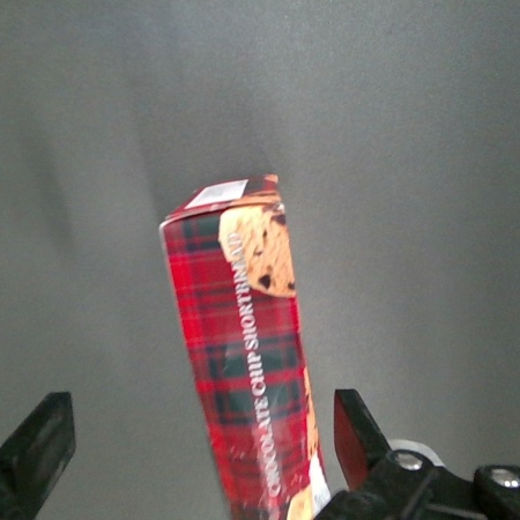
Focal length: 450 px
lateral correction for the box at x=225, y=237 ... 0.01 m to the right
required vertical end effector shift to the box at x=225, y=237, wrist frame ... 0.06 m up
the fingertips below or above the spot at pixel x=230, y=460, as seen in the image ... above
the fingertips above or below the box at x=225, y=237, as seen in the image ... below
